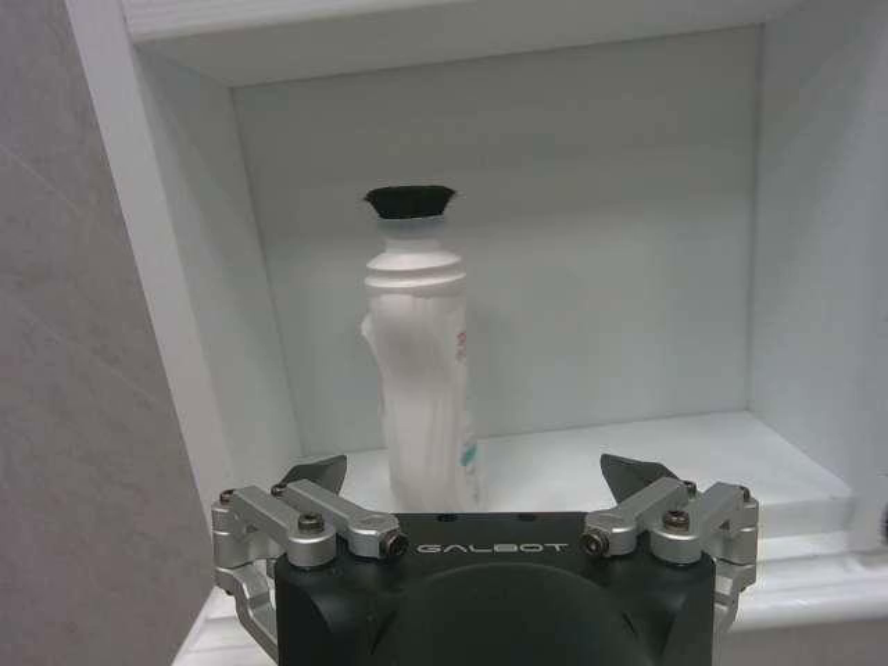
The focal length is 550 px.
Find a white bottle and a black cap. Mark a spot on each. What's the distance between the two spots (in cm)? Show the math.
White bottle: pixel (414, 325), depth: about 20.5 cm
Black cap: pixel (405, 201), depth: about 20.0 cm
Gap across the image: about 4.5 cm
Depth gap = 20.5 - 20.0 = 0.5 cm
Total distance = sqrt(gap across the image^2 + depth gap^2) = sqrt(4.5^2 + 0.5^2) = 4.5 cm
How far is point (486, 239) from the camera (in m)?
0.297
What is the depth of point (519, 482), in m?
0.276
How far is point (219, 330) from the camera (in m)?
0.228
